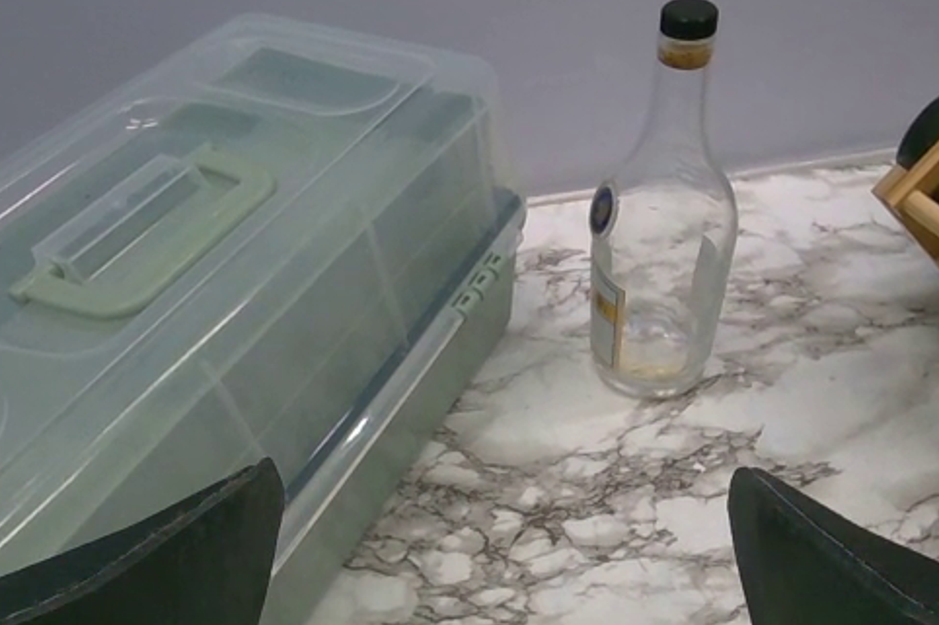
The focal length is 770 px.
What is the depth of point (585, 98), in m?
0.652
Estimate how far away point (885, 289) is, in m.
0.612
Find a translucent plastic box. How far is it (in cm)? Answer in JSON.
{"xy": [244, 263], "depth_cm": 32.9}
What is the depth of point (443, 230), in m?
0.437
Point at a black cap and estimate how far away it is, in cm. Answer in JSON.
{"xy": [690, 18], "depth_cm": 37.1}
